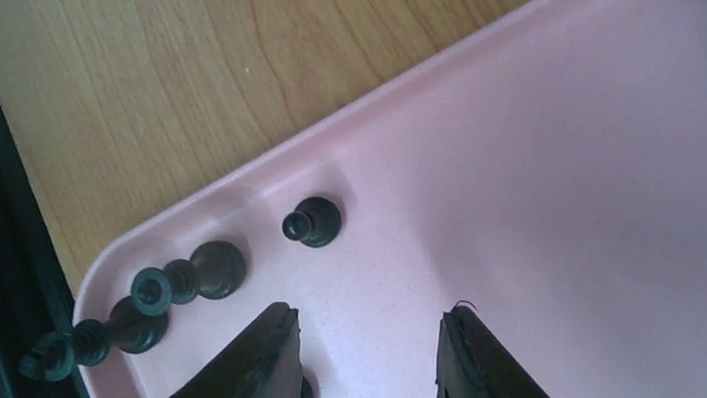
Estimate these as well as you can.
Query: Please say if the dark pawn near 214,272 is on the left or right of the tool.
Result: Pretty sure it's left.
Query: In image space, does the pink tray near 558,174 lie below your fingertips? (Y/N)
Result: N.
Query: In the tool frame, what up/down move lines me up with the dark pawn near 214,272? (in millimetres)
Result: Move the gripper 24 mm down.
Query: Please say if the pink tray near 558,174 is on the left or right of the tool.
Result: Pretty sure it's right.
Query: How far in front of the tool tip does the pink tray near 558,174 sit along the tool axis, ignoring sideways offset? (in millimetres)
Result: It's 54 mm.
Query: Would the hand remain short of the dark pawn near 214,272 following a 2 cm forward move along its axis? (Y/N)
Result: Y.
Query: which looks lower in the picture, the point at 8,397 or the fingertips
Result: The point at 8,397 is lower in the picture.
